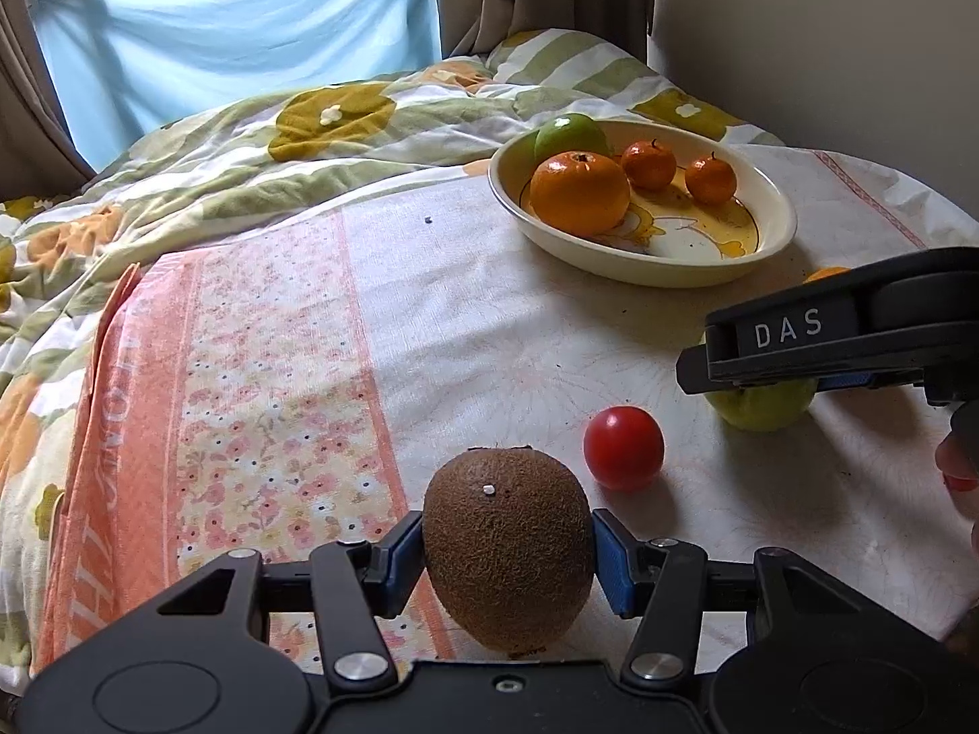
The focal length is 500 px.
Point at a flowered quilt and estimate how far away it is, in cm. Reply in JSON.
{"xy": [182, 162], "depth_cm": 81.7}
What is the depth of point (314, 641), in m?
0.161
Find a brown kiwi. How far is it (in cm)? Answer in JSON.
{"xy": [509, 551], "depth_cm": 11.9}
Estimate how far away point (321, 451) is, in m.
0.212
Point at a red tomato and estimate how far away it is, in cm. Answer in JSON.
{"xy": [623, 437], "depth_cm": 18.5}
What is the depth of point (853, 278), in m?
0.086
